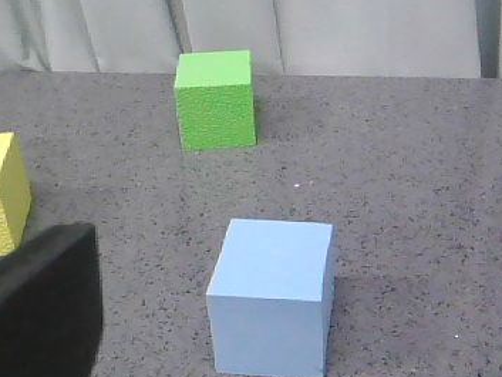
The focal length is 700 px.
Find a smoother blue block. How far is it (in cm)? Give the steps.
Pixel: (270, 290)
Edges: (265, 374), (274, 221)
Size in pixels = √((274 − 265)² + (374 − 221)²) = 153 px
Real size ≈ 8.3 cm
Depth = focal length × real size ÷ size in pixels = 700 × 8.3 ÷ 153 = 38.0 cm
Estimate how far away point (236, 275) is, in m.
0.37
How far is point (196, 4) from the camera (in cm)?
64.7
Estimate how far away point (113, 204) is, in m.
0.52
